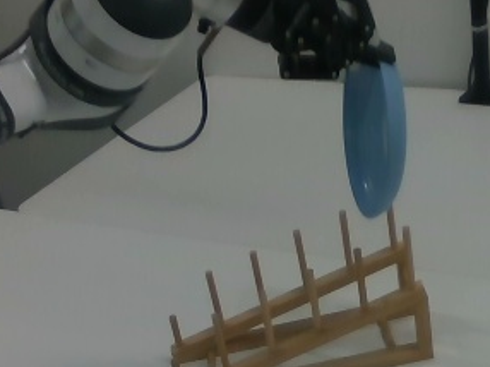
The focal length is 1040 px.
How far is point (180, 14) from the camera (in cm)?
83.0
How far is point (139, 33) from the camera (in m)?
0.810
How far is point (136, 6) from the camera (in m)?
0.802
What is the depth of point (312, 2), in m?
0.960
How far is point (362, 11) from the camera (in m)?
0.974
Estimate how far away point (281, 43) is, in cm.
99.3
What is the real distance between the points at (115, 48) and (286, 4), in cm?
18.6
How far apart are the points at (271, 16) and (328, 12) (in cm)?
6.3
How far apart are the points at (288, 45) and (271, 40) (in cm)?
3.9
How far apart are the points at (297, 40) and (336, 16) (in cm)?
4.3
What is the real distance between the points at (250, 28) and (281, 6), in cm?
3.5
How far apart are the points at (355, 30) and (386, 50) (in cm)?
3.8
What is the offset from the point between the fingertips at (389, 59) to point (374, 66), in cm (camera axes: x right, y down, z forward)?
-1.6, 0.8, -0.4
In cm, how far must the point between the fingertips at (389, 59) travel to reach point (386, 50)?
1.9
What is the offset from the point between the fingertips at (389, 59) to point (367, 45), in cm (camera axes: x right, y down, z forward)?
-2.3, -0.7, -2.7
